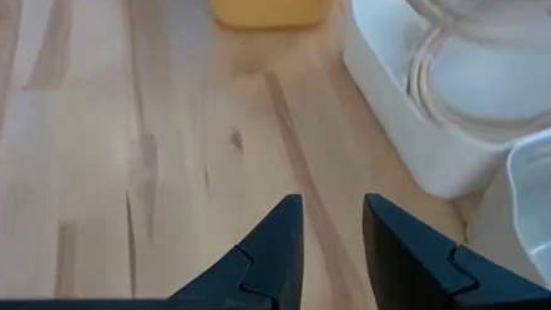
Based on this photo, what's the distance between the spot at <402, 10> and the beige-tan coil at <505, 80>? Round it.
roughly 11 centimeters
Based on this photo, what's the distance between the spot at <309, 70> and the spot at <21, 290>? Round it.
roughly 27 centimeters
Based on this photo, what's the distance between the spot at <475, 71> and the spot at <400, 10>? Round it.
roughly 9 centimeters
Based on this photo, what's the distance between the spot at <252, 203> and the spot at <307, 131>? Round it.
roughly 8 centimeters
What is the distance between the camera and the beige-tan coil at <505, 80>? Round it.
Around 29 centimeters.
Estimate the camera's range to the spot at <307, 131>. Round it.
Estimated at 33 centimeters.
